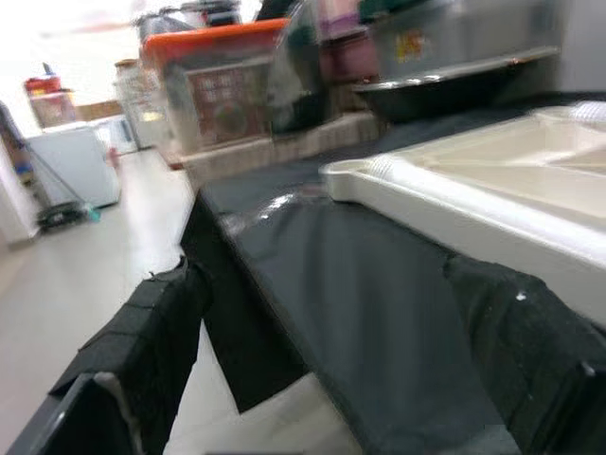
Is point [255, 203] less than 20 centimetres away from where the picture was taken? Answer yes or no.
no
Between point [190, 123] and point [342, 330], what's closest to the camera?
point [342, 330]
Is point [246, 162] nearer than 200 centimetres to the camera or not? Answer yes or no.
yes
Which is farther away in this picture, point [419, 322] or point [242, 135]?
point [242, 135]
